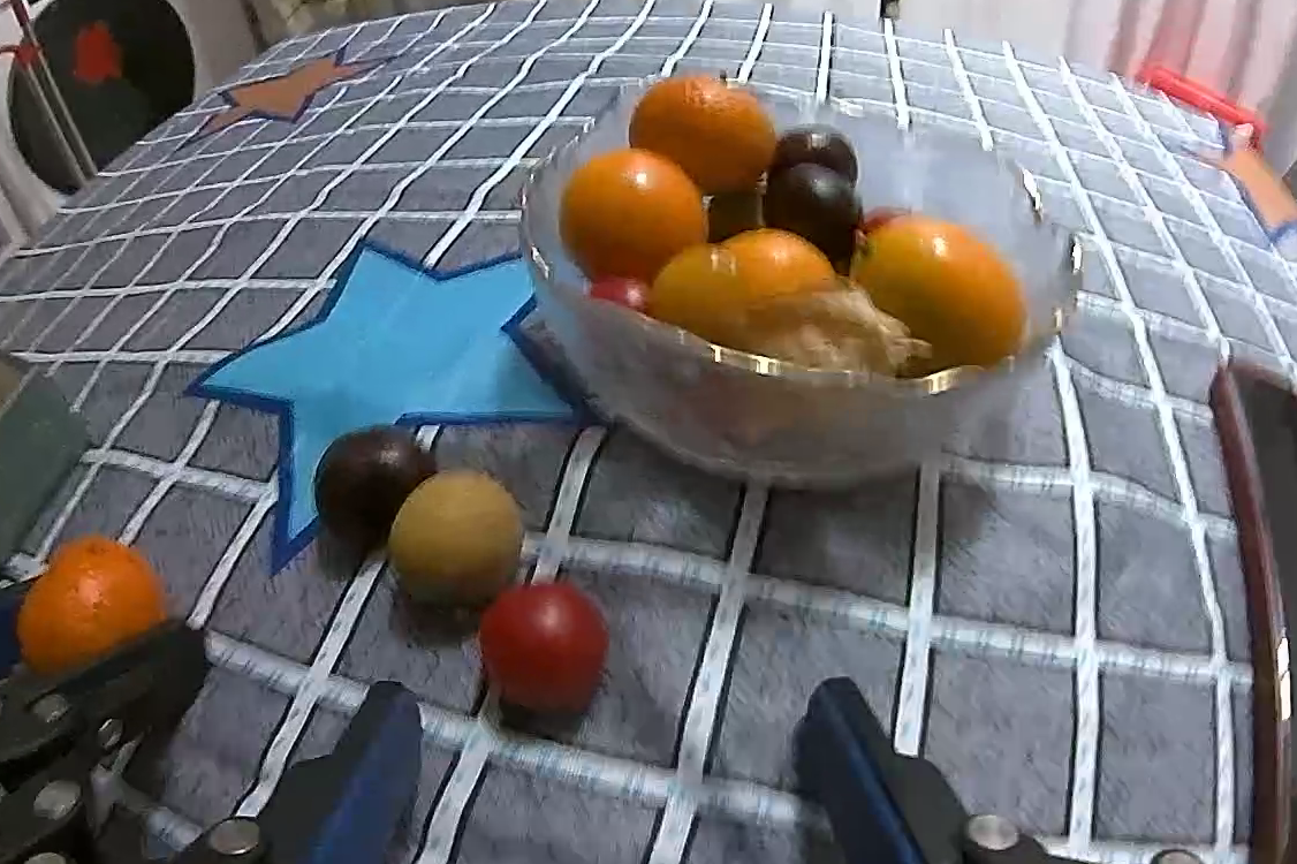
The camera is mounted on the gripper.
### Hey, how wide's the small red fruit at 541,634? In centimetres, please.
approx. 2.2 centimetres

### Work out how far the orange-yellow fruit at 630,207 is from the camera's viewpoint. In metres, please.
approx. 0.143 metres

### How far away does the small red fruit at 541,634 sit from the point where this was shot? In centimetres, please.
approx. 11.9 centimetres

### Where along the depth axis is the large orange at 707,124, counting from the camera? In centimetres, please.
approx. 15.2 centimetres

